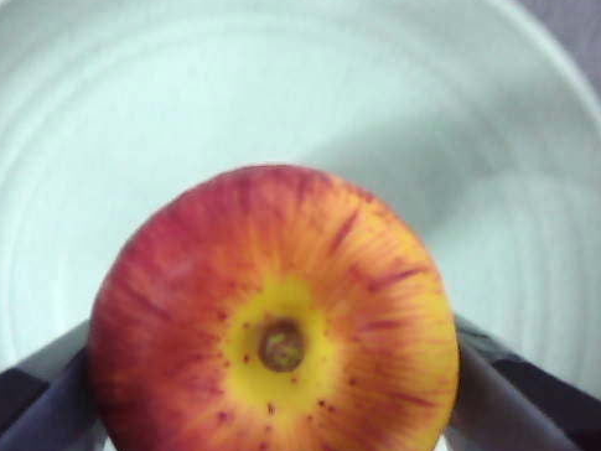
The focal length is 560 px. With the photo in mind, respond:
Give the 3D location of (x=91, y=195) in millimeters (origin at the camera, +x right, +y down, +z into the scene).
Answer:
(-61, -9, 161)

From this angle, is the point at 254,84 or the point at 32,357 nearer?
the point at 32,357

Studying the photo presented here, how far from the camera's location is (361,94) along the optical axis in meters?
0.17

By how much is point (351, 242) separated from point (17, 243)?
11.3 cm

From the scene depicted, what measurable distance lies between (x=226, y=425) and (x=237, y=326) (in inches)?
0.60

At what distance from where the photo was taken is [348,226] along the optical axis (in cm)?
9.0

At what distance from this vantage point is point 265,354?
0.09 m

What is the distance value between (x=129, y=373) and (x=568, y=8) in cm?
16.3

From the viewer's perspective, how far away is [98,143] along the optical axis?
0.16 meters

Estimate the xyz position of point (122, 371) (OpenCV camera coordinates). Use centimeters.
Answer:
(-2.9, 2.4, 9.2)

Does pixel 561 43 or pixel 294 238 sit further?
pixel 561 43

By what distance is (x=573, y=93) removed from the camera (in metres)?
0.17

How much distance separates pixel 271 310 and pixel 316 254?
1.1cm

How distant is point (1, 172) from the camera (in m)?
0.16

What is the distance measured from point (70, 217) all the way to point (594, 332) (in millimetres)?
157

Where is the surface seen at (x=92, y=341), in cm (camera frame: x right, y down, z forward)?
(-3.6, 2.0, 9.7)

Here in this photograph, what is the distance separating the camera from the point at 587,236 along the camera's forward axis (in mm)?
170

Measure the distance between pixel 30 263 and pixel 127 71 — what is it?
0.06 meters

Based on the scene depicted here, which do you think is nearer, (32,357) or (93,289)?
(32,357)

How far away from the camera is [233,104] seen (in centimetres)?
16.5

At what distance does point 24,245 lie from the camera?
0.522 ft
